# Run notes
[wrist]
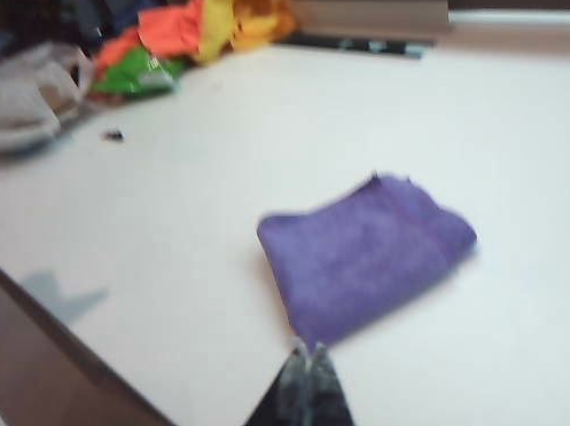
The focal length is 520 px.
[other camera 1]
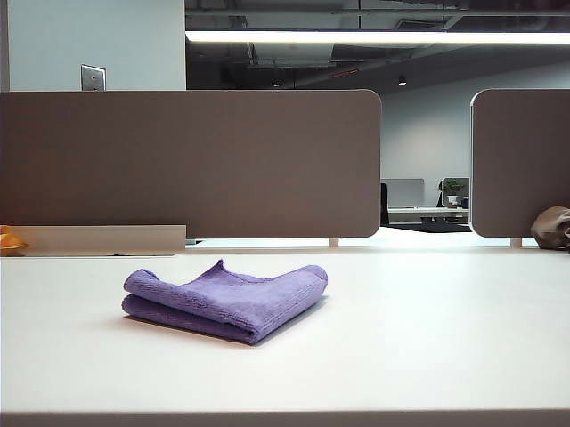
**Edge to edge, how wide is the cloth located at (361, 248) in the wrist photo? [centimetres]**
16.6cm

